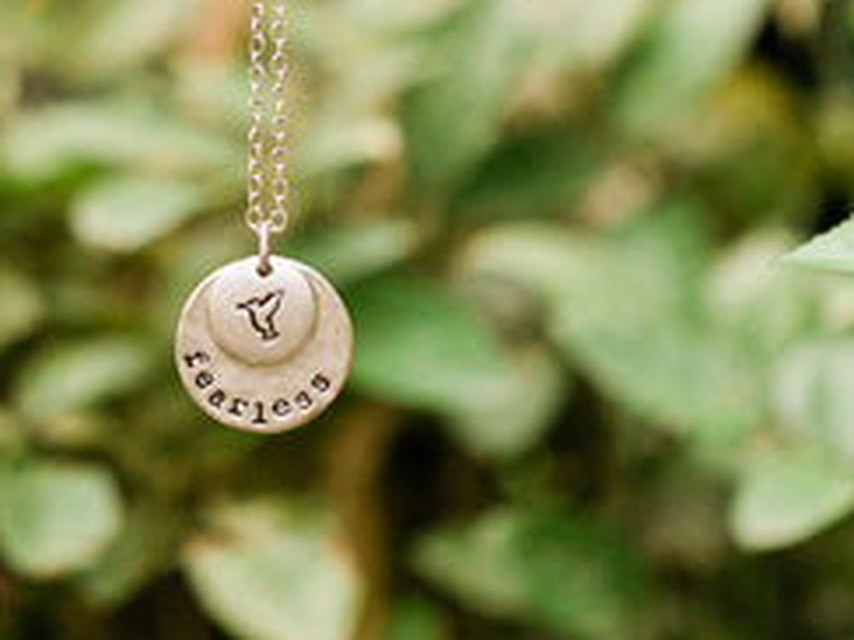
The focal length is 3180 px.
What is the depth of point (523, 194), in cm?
47.6
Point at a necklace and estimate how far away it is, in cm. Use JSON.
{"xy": [264, 295], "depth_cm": 38.4}
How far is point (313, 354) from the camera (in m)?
0.39
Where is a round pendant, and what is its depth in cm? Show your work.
Position in the image: (264, 344)
Edges: (204, 410), (323, 278)
Apparent size = sqrt((323 - 204)^2 + (410 - 278)^2) = 178 px
True size ≈ 2.2 cm
Depth = focal length * true size / apparent size = 3180 * 2.2 / 178 = 39.3 cm
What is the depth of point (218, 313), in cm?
38.3
